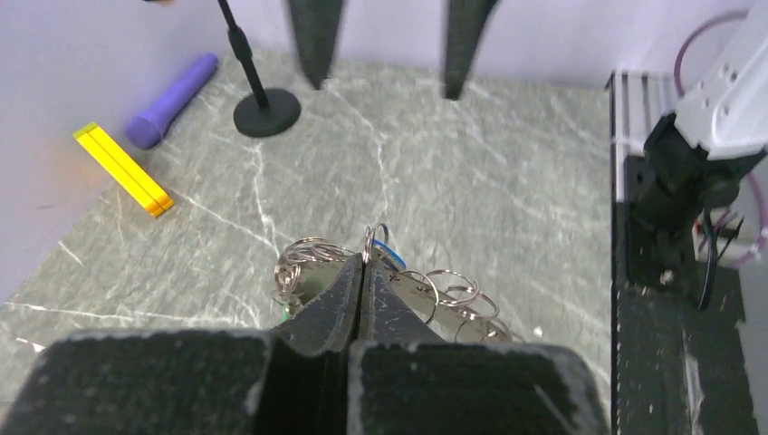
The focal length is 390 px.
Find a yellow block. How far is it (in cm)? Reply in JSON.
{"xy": [122, 169], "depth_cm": 51.7}
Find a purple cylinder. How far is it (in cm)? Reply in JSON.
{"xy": [172, 100], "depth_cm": 65.0}
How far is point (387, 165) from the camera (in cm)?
56.9
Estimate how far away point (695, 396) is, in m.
0.367
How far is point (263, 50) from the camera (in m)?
0.766
